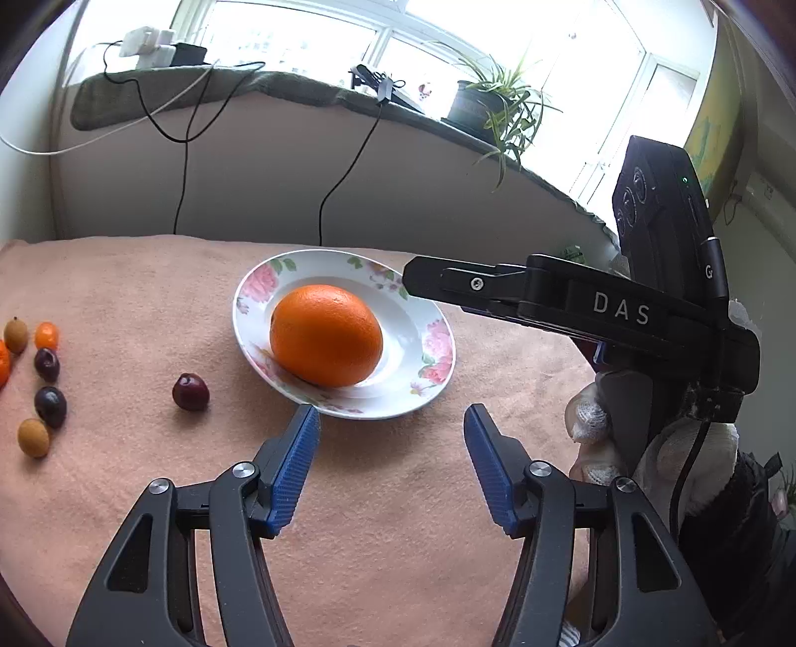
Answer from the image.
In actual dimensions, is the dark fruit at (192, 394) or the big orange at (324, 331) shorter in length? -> dark fruit
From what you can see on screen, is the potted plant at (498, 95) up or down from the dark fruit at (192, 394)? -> up
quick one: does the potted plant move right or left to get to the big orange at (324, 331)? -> left
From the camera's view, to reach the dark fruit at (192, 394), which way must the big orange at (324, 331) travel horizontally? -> left
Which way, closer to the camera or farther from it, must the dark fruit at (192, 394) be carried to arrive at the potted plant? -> farther
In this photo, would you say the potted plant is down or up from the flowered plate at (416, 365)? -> up
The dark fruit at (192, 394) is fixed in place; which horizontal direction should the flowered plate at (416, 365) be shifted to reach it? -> left
